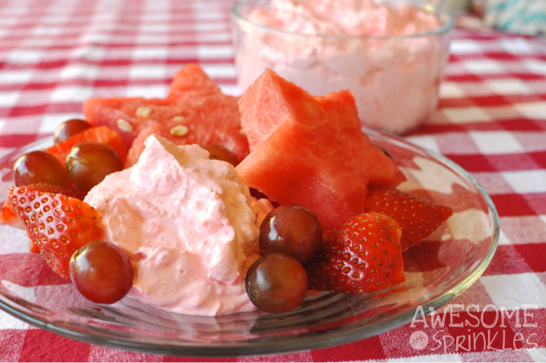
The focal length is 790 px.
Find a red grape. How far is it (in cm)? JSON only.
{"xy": [101, 272], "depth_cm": 24.2}
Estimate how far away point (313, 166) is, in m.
0.293
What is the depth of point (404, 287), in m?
0.260
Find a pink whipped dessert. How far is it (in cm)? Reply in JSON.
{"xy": [181, 228], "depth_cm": 26.0}
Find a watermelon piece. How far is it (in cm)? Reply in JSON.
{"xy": [310, 150], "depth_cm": 29.3}
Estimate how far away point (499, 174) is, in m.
0.399
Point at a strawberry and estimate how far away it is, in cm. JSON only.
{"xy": [359, 256], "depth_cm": 25.7}
